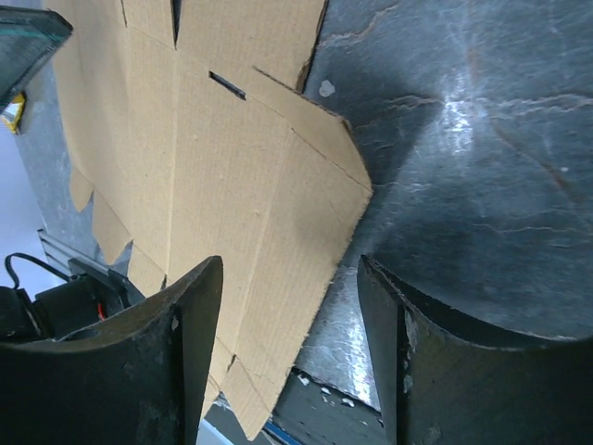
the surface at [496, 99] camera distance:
10.1 cm
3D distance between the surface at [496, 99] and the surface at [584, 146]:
2.5 cm
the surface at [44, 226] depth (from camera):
66.3 cm
